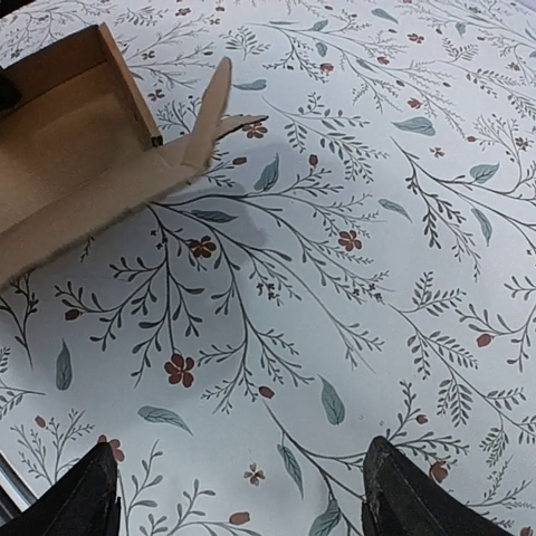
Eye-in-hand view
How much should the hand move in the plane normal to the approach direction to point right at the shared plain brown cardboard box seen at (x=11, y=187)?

Left 6.2 inches and up 1.6 inches.

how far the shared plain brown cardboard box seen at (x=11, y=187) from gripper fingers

~9.4 inches.

